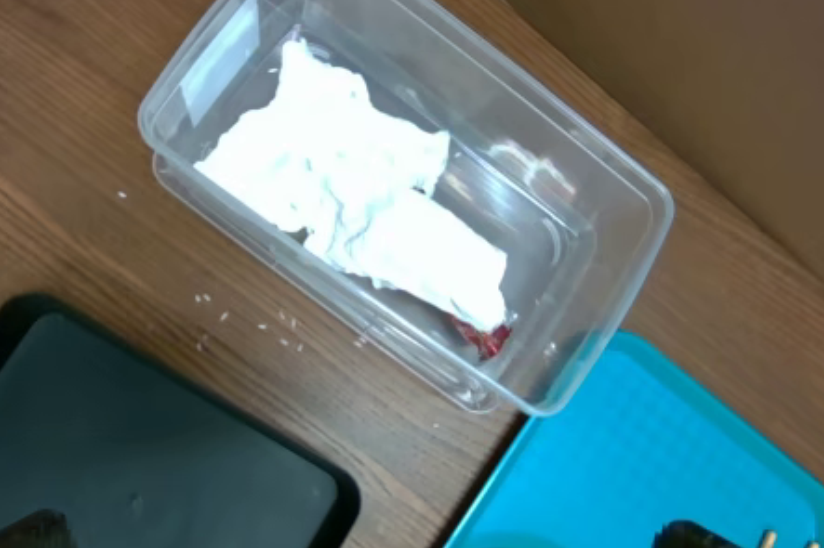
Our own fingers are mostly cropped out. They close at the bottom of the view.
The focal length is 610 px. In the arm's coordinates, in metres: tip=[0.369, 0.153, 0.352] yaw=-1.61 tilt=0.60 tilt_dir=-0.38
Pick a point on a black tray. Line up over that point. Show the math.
Black tray: at (64, 428)
Going straight down, the gripper lands at: (258, 424)
Gap right in the picture ≈ -0.132 m
Gap up in the picture ≈ -0.002 m
Picture right, in the arm's axes = (cos(yaw), sin(yaw)) = (cos(-1.61), sin(-1.61)) = (-0.039, -0.999)
Picture up, in the arm's axes = (-sin(yaw), cos(yaw)) = (0.999, -0.039)
Move = gap right * picture right + gap up * picture up = -0.132 * (-0.039, -0.999) + (-0.002) * (0.999, -0.039) = (0.003, 0.132) m
Target = tip + move = (0.369, 0.153) + (0.003, 0.132) = (0.372, 0.285) m
Distance to move = sqrt(0.003^2 + 0.132^2) = 0.132 m
Lined up before moving (within 0.02 m)? 0.132 >= 0.02, so no
